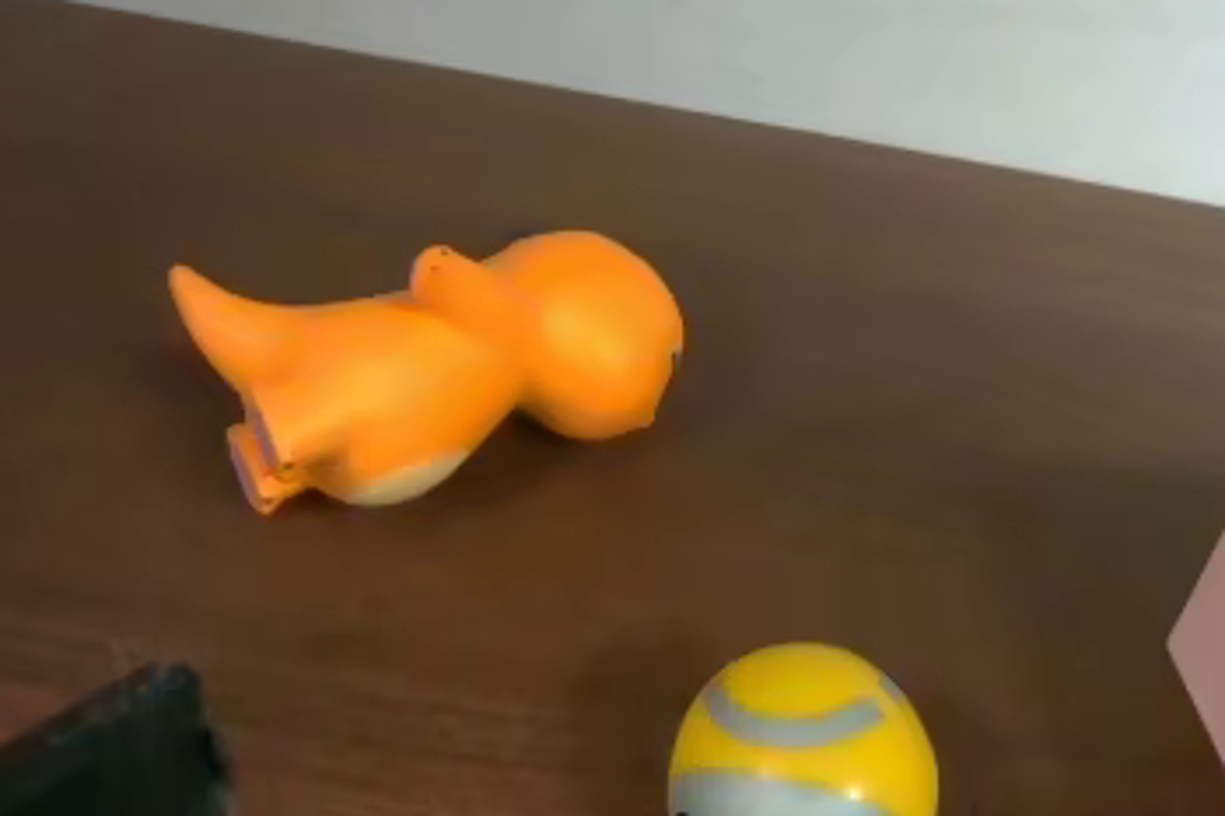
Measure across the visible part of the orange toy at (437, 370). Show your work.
Physical size ≈ 13.0 cm
Endpoints: (236, 389), (682, 348)
Apparent size = √((682 - 236)² + (389 - 348)²) = 448 px
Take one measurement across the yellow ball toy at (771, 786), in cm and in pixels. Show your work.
Physical size ≈ 5.7 cm
Endpoints: (670, 786), (936, 786)
Apparent size = 936 - 670 = 266 px
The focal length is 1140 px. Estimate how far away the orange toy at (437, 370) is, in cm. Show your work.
Depth = focal length × physical size / apparent size = 1140 × 13.0 / 448 = 33.1 cm
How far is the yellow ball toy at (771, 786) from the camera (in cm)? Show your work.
Depth = focal length × physical size / apparent size = 1140 × 5.7 / 266 = 24.4 cm
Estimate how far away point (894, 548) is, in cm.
35.7
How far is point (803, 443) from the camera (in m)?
0.395
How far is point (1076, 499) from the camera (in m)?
0.392
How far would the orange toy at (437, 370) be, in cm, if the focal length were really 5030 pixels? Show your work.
Depth = focal length × physical size / apparent size = 5030 × 13.0 / 448 = 146.0 cm
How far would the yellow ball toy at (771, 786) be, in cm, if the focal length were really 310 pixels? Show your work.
Depth = focal length × physical size / apparent size = 310 × 5.7 / 266 = 6.6 cm
